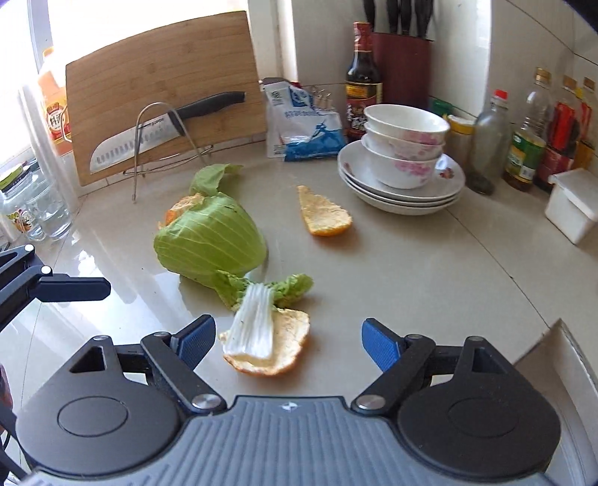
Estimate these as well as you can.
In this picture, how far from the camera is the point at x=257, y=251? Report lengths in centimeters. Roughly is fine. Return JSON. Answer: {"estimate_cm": 28}
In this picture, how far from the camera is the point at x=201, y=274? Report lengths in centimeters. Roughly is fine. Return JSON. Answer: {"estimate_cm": 25}
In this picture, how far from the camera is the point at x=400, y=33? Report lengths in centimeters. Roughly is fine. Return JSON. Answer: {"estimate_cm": 40}
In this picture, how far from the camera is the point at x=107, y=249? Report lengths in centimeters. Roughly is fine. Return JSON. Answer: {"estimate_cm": 34}
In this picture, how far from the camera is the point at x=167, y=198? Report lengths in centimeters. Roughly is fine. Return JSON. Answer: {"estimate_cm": 42}
